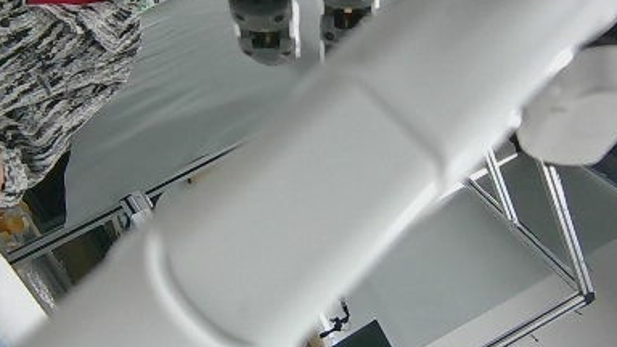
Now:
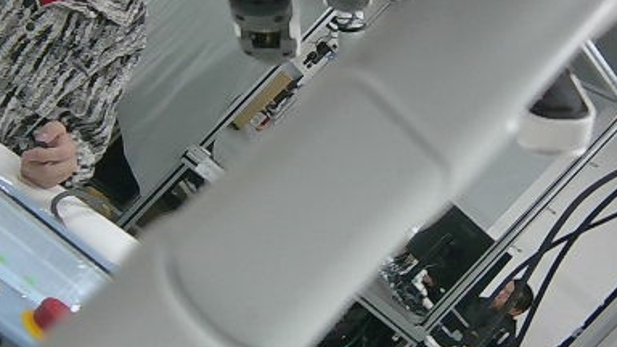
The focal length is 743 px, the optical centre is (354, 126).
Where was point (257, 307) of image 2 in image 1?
moved
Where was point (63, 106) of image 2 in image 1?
[12, 119]
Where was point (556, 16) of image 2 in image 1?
moved
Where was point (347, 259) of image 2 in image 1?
moved
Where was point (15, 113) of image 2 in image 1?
out of view
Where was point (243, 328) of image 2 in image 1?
moved
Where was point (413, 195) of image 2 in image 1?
moved
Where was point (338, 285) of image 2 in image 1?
moved
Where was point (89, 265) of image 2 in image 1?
out of view
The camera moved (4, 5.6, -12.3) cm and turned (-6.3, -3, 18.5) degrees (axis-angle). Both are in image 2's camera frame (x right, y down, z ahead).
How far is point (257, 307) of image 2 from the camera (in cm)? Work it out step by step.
Match in image 1: it moved, so can't triangulate
Depth ≈ 7.3 cm
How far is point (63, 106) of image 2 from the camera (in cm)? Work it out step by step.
Match in image 1: (12, 119)
Lens distortion: small
Without the rotation = (12, 119) rotated by (6.3, 3, -18.5) degrees = (60, 140)
Disparity in y = 140 − 106 = 34 px
Pixels from centre = 140 − 126 = 14 px
Depth = (focal length × move down − pixels from centre × move ahead) / disparity = (743 × 5.6 − 14 × (-12.3)) / 34 = (4160.8 − (-172.2)) / 34 = 4333 / 34 = 127.4 cm
